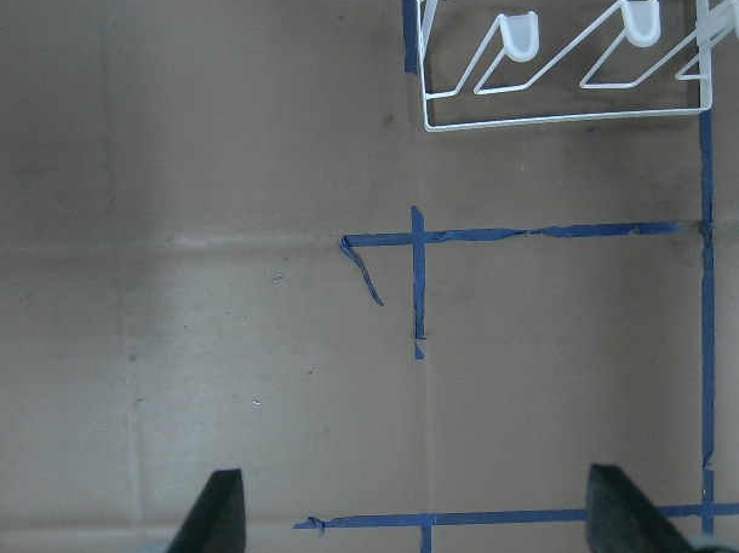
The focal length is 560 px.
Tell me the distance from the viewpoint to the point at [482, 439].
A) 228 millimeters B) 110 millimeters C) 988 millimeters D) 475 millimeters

D)

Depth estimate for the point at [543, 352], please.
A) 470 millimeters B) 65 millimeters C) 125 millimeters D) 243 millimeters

A)

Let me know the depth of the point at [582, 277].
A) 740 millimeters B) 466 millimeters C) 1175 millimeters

B)

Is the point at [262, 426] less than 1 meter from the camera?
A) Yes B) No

A)

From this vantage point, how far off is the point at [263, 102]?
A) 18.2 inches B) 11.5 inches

A)

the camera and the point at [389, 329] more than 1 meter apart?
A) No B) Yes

A)

